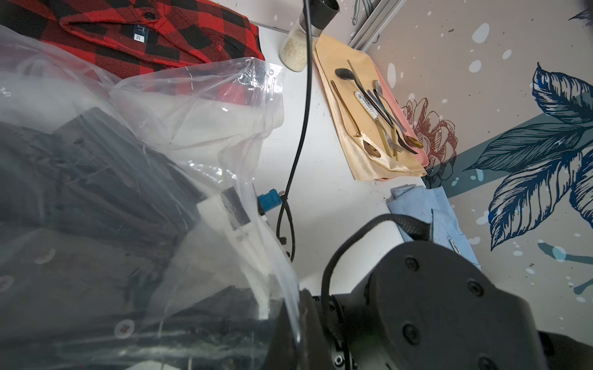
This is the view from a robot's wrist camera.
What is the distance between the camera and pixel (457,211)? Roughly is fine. Measured from the camera, pixel (457,211) is 0.55 metres away.
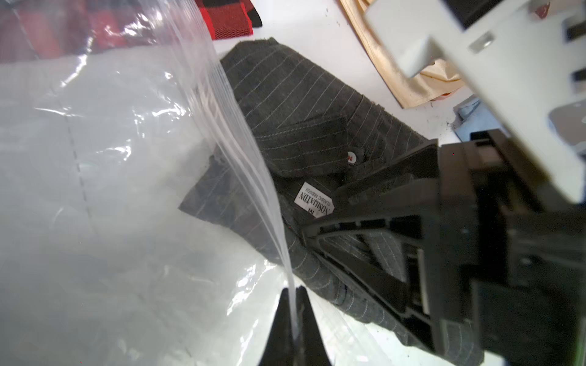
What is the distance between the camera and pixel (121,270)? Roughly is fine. Measured from the camera, pixel (121,270) is 0.13 metres away.
